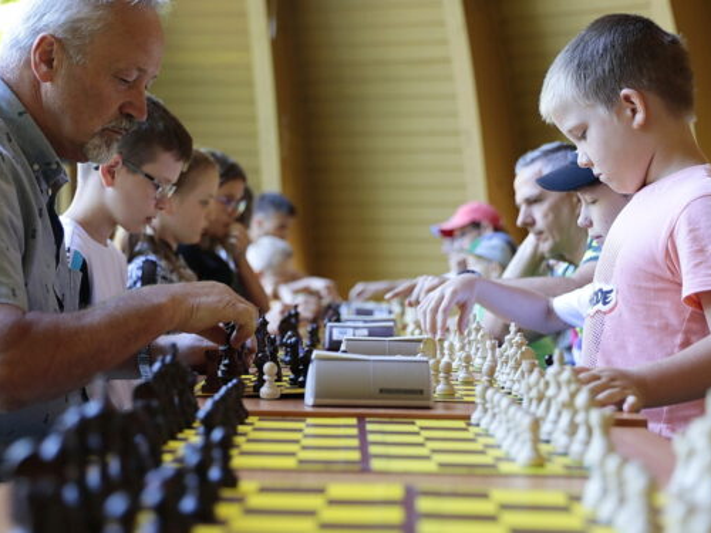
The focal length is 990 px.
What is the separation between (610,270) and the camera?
8.70 ft

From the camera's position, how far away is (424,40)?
1004 centimetres

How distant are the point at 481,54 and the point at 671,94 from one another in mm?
7271

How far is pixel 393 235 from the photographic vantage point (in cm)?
1089

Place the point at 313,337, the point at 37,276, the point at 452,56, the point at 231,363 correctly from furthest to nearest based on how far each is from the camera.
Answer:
the point at 452,56 > the point at 313,337 > the point at 231,363 > the point at 37,276

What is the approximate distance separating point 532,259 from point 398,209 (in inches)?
230

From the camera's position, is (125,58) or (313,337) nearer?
(125,58)

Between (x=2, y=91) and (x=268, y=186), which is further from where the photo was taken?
(x=268, y=186)

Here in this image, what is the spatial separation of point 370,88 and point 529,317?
24.1 feet

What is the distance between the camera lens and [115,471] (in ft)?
3.79

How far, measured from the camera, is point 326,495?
144 cm

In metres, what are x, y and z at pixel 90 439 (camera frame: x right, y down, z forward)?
(-0.32, 0.21, 1.18)

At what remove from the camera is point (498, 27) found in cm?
981

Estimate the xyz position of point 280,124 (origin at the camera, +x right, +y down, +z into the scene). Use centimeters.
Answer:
(-76, -144, 1002)

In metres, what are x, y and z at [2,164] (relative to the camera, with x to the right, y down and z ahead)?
(-0.77, -0.22, 2.11)

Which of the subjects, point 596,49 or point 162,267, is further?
point 162,267

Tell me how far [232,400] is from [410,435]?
0.36 metres

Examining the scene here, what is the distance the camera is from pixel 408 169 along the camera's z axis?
1058cm

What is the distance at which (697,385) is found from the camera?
2063 mm

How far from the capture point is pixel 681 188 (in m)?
2.36

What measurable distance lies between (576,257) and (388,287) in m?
1.88

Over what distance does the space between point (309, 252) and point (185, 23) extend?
2816 millimetres

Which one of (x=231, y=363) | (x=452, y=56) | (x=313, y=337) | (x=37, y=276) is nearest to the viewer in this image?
(x=37, y=276)
